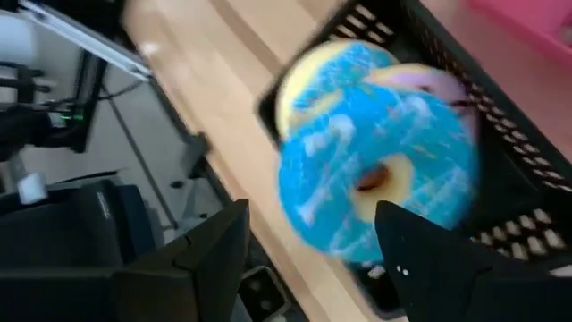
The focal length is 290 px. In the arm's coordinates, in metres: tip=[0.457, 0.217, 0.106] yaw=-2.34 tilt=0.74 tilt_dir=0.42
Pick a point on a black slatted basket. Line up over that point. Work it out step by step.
Black slatted basket: at (519, 220)
Going straight down, the gripper lands at: (322, 210)
Gap right in the image: about 0.058 m
Gap up in the image: about -0.016 m
Image right, in the arm's axes = (cos(yaw), sin(yaw)) = (cos(-2.34), sin(-2.34)) = (-0.696, -0.718)
Image up, in the arm's axes = (-sin(yaw), cos(yaw)) = (0.718, -0.696)
Move = gap right * image right + gap up * image up = 0.058 * (-0.696, -0.718) + (-0.016) * (0.718, -0.696) = (-0.052, -0.031) m
New position = tip + move = (0.457, 0.217) + (-0.052, -0.031) = (0.405, 0.186) m
Distance to move = sqrt((-0.052)^2 + (-0.031)^2) = 0.061 m
Lined up before moving (within 0.02 m)? 0.061 >= 0.02, so no
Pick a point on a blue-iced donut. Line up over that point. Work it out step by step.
Blue-iced donut: at (384, 124)
Going straight down, the gripper lands at: (322, 210)
Gap right in the image: about 0.020 m
Gap up in the image: about 0.033 m
Image right, in the arm's axes = (cos(yaw), sin(yaw)) = (cos(-2.34), sin(-2.34)) = (-0.696, -0.718)
Image up, in the arm's axes = (-sin(yaw), cos(yaw)) = (0.718, -0.696)
Move = gap right * image right + gap up * image up = 0.020 * (-0.696, -0.718) + 0.033 * (0.718, -0.696) = (0.010, -0.037) m
New position = tip + move = (0.457, 0.217) + (0.010, -0.037) = (0.467, 0.180) m
Distance to move = sqrt(0.010^2 + (-0.037)^2) = 0.038 m
Lined up before moving (within 0.02 m)? 0.038 >= 0.02, so no
